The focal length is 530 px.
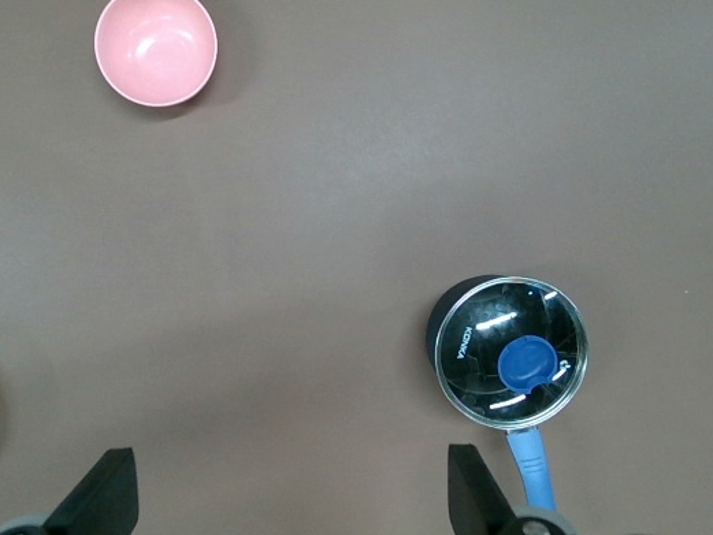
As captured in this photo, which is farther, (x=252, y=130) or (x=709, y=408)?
(x=709, y=408)

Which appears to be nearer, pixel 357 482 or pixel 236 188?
pixel 236 188

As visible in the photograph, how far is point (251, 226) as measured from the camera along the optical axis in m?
0.651

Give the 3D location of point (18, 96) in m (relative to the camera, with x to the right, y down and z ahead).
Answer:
(-0.414, -0.210, 0.619)

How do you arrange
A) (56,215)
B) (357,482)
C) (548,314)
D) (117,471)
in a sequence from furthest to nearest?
(357,482) → (56,215) → (548,314) → (117,471)

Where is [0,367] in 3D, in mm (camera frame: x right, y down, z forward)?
(-453, 127, 645)

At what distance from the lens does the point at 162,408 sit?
66.2cm

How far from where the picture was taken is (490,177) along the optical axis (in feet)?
2.175

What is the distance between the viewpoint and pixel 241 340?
26.01 inches

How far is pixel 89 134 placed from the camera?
2.064ft

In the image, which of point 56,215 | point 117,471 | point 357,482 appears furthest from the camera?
point 357,482

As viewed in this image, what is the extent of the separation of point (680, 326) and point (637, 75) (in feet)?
1.049

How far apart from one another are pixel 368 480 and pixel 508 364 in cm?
25.6

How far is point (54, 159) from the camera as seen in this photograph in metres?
0.629

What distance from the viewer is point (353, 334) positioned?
0.670 meters

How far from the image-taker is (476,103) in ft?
2.146

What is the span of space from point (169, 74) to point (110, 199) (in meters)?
0.168

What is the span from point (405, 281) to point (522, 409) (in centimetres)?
19.9

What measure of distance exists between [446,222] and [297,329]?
9.00 inches

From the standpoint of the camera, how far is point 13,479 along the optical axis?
658 millimetres

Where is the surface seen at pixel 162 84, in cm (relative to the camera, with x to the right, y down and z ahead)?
(-23.1, -21.8, 61.4)

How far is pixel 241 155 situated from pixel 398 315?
0.279m

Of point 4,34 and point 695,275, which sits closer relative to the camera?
point 4,34
